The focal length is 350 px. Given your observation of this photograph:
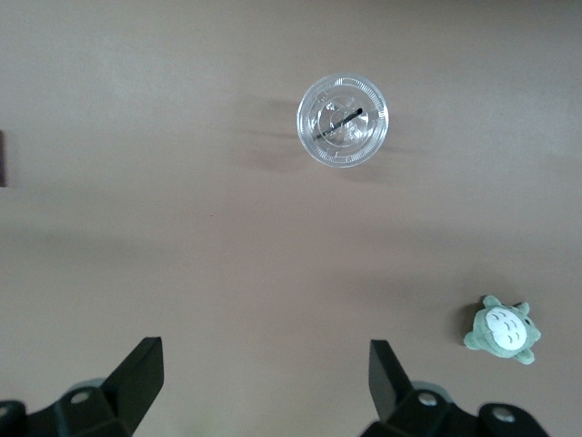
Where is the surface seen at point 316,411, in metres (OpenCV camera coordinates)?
(0.042, 0.341, 0.621)

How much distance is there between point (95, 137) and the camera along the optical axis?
519mm

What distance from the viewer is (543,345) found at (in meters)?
0.586

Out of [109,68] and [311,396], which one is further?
[311,396]

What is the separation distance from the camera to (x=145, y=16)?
482 millimetres

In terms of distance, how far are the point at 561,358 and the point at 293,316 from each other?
1.512ft

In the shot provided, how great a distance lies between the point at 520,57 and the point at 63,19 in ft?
2.100

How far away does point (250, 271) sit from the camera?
562mm

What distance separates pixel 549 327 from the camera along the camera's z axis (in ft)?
1.896

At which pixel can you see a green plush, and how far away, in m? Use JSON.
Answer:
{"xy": [502, 330], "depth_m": 0.511}

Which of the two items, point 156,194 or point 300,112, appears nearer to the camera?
point 300,112

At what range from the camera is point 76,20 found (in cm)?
48.5

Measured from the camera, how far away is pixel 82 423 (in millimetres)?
95

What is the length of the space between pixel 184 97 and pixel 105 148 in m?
0.143

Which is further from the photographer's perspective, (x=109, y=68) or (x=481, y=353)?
(x=481, y=353)

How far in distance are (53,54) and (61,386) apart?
54.7cm

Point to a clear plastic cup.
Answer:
[343, 119]

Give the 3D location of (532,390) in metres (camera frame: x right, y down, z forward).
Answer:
(0.415, 0.295, 0.605)

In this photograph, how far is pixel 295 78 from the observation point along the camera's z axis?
19.58 inches
